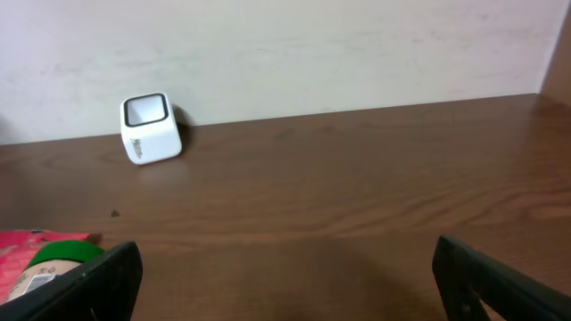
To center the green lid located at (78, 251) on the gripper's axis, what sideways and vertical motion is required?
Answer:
left by 17.8cm; down by 10.4cm
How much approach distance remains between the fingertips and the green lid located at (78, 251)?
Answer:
11.9cm
